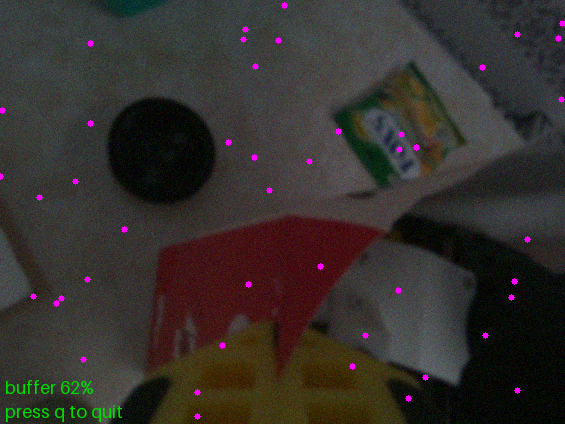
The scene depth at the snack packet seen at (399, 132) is 42 centimeters.
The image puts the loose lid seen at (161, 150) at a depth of 31 centimeters.
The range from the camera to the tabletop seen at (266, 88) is 39 centimeters.
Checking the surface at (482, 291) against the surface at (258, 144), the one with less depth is the surface at (482, 291).
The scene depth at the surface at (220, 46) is 38 centimeters.
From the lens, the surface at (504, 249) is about 20 centimeters away.
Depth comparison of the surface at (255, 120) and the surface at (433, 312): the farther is the surface at (255, 120).
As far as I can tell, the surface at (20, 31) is 31 centimeters from the camera.
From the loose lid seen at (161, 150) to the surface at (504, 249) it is 27 centimeters.
